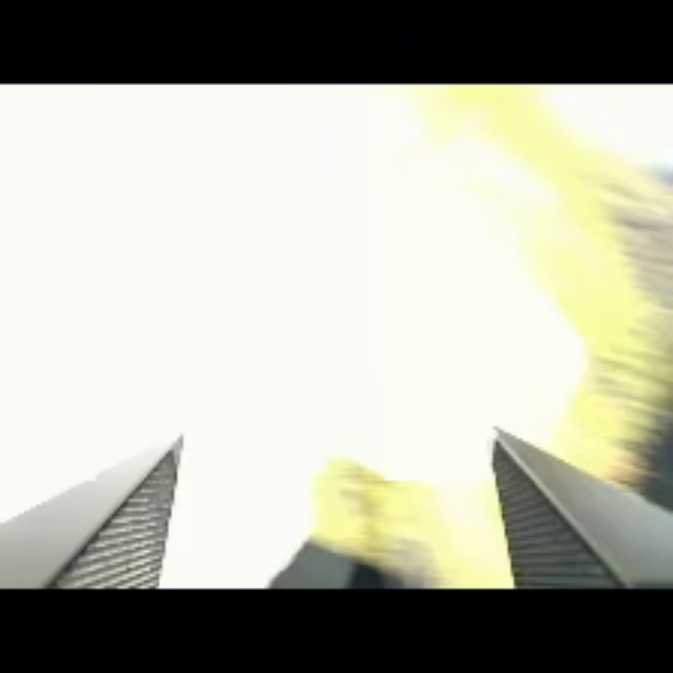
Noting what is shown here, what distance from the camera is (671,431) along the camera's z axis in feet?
1.112
